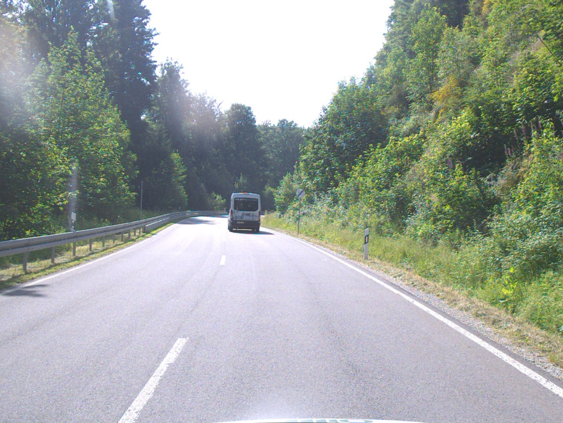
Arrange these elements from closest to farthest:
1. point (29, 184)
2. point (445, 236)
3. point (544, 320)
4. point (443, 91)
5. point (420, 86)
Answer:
point (544, 320)
point (445, 236)
point (29, 184)
point (443, 91)
point (420, 86)

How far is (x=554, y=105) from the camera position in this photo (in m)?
19.6

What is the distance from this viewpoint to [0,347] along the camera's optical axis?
6431 mm

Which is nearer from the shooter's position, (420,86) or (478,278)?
(478,278)

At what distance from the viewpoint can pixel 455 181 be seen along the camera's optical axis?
19.2 metres

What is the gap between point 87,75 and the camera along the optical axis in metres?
35.0

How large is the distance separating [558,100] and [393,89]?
29.0 m

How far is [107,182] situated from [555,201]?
3311 centimetres

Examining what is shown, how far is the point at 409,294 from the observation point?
1047cm

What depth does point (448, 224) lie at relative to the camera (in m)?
19.8

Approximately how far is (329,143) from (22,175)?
30764mm

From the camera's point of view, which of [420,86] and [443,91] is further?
[420,86]

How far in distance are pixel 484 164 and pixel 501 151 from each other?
746 millimetres

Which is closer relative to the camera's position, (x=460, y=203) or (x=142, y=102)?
(x=460, y=203)

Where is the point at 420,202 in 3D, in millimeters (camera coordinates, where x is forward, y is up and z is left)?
(22263, 321, -5485)

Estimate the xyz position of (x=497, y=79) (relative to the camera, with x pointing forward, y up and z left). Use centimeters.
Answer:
(2826, 633, -1089)

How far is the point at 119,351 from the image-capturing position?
6341mm

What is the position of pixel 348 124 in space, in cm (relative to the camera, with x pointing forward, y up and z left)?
(5001, 728, -592)

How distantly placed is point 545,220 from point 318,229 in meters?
21.9

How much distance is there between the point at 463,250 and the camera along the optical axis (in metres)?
15.3

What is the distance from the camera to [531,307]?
10.1 meters

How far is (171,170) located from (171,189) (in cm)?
272

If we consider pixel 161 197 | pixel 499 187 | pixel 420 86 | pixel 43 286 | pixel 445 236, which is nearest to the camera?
pixel 43 286
